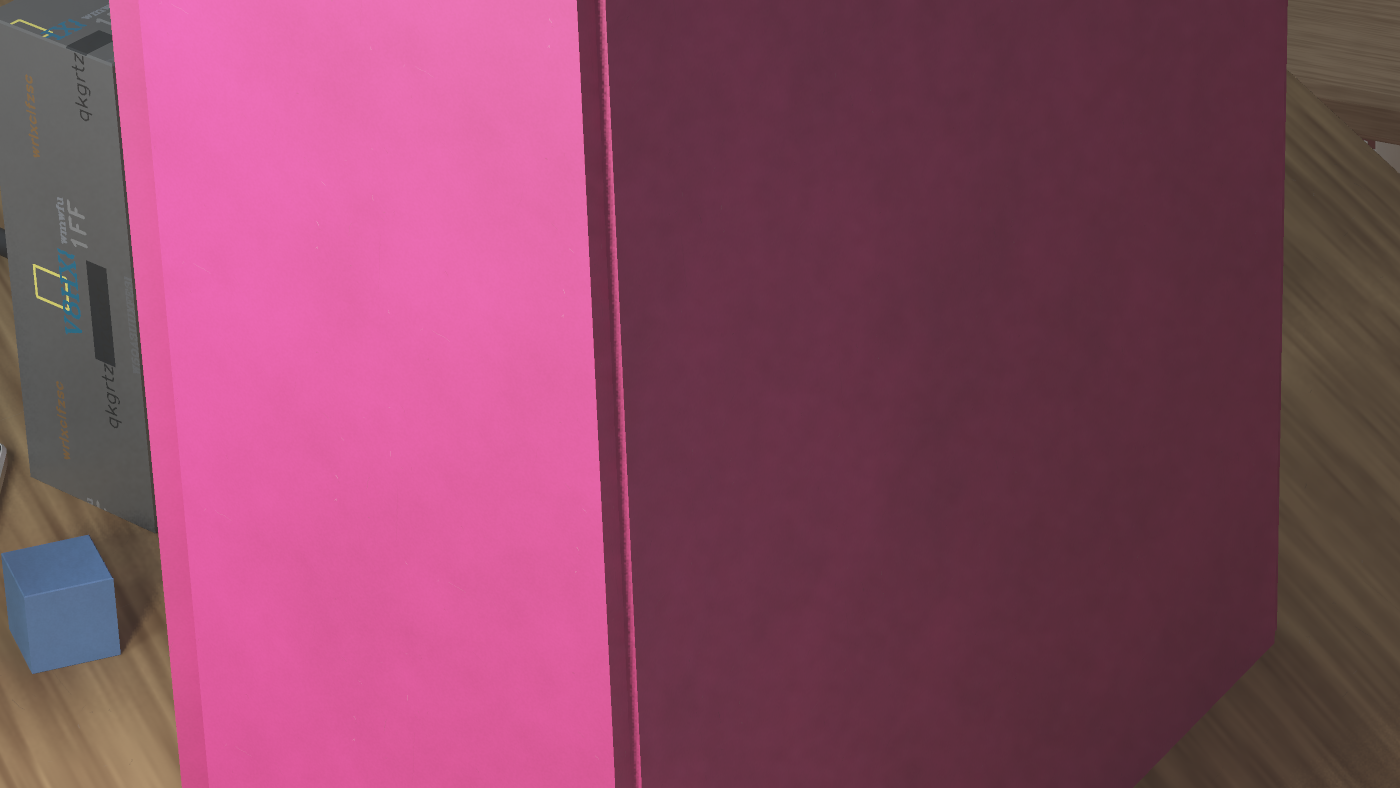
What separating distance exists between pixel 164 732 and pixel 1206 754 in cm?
36.8

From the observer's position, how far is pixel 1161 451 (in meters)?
2.00

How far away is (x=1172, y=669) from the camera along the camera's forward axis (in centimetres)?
205.5

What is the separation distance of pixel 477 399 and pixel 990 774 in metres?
0.32

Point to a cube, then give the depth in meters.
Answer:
(61, 604), 2.127 meters

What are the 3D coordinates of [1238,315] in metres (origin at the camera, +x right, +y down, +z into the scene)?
(0.184, -0.027, 2.030)

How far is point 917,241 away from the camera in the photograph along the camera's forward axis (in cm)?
180.8

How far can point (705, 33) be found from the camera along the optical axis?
1.67 metres

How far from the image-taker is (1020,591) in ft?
6.34

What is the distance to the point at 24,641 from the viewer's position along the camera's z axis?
2138 millimetres

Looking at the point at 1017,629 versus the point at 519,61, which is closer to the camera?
the point at 519,61

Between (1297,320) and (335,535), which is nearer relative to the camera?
(335,535)

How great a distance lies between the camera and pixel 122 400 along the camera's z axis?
2.20 m

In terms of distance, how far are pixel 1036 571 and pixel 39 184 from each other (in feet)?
1.47

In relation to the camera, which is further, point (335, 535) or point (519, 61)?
point (335, 535)

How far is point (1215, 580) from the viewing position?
2068 mm

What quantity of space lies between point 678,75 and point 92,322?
1.904ft

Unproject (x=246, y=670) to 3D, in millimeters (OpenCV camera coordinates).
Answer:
(-137, 84, 1797)
